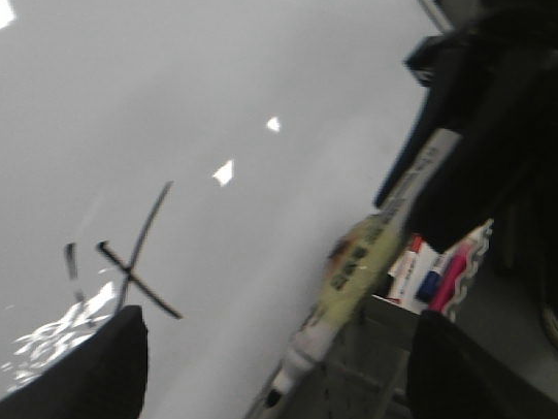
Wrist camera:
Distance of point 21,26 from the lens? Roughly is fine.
roughly 25 centimetres

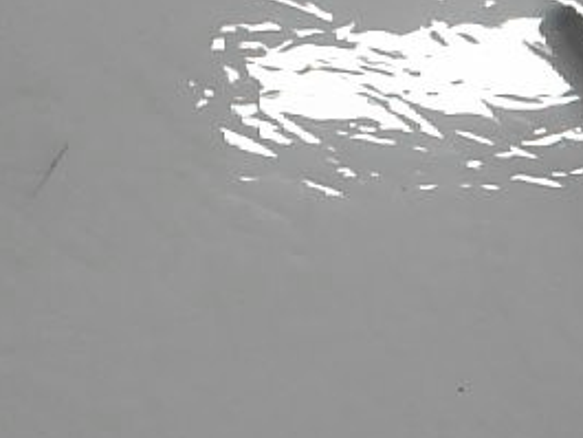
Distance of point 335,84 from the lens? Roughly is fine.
roughly 29 centimetres

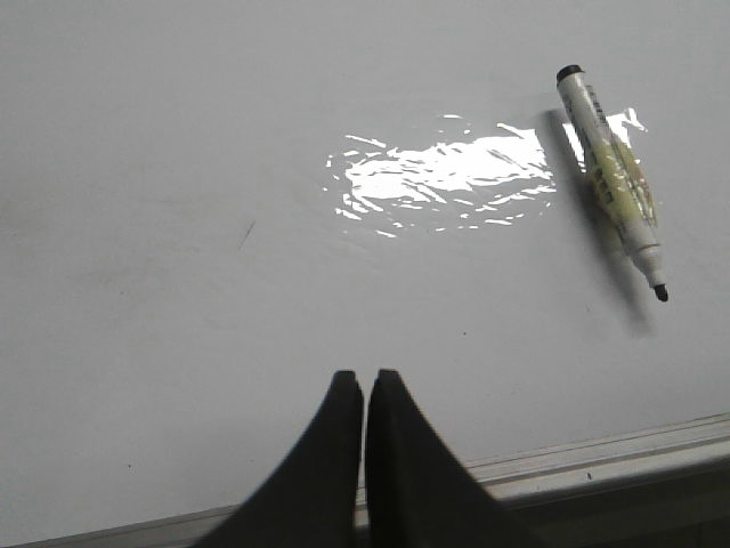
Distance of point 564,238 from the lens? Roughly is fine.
roughly 28 centimetres

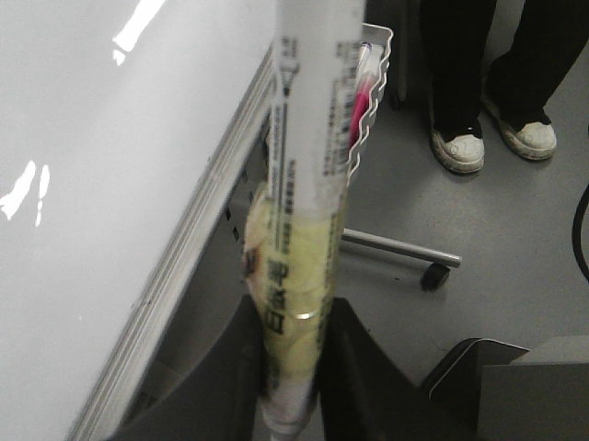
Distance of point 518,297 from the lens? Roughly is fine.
roughly 99 centimetres

